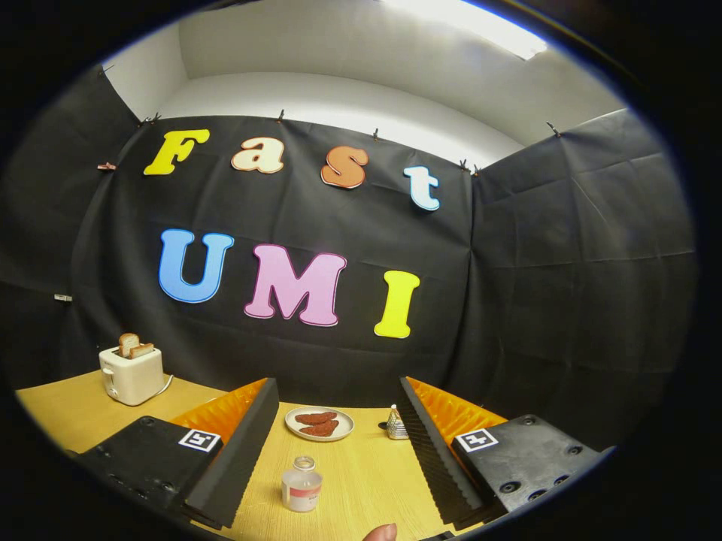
- the spot at column 389, row 395 distance to camera: 34.6 inches
- the white plate located at column 320, row 423 camera depth: 22.0 inches
- the spot at column 243, row 336 z distance from camera: 31.1 inches
